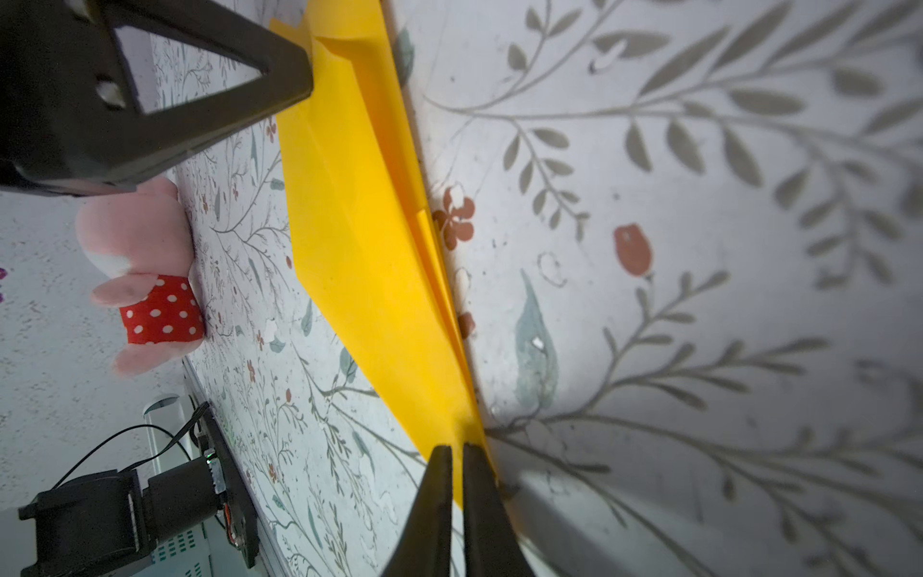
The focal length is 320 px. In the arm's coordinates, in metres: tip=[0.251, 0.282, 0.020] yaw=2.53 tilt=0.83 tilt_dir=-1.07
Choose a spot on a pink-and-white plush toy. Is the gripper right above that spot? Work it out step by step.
Pink-and-white plush toy: pixel (132, 227)
Where the gripper would land: (471, 454)
Gap right in the picture ≈ -0.396 m
Gap up in the picture ≈ 0.069 m
Picture right, in the arm's axes = (cos(yaw), sin(yaw)) = (cos(2.53), sin(2.53)) = (-0.819, 0.574)
Picture up, in the arm's axes = (-sin(yaw), cos(yaw)) = (-0.574, -0.819)
Move = gap right × picture right + gap up × picture up = -0.396 × (-0.819, 0.574) + 0.069 × (-0.574, -0.819) = (0.285, -0.284) m
New position = tip + move = (0.251, 0.282) + (0.285, -0.284) = (0.536, -0.002) m
Length of the move = √(0.285² + (-0.284)²) = 0.402 m
Lined up (within 0.02 m)? 0.402 ≥ 0.02, so no
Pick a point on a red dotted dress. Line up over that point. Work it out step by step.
Red dotted dress: pixel (161, 319)
Where the gripper would land: (471, 454)
Gap right in the picture ≈ -0.391 m
Gap up in the picture ≈ -0.019 m, ignoring height (the point only appears above the landing spot because of the viewpoint)
Picture right, in the arm's axes = (cos(yaw), sin(yaw)) = (cos(2.53), sin(2.53)) = (-0.819, 0.574)
Picture up, in the arm's axes = (-sin(yaw), cos(yaw)) = (-0.574, -0.819)
Move = gap right × picture right + gap up × picture up = -0.391 × (-0.819, 0.574) + (-0.019) × (-0.574, -0.819) = (0.331, -0.209) m
New position = tip + move = (0.251, 0.282) + (0.331, -0.209) = (0.582, 0.073) m
Length of the move = √(0.331² + (-0.209)²) = 0.391 m
Lined up before the move (within 0.02 m)? 0.391 ≥ 0.02, so no
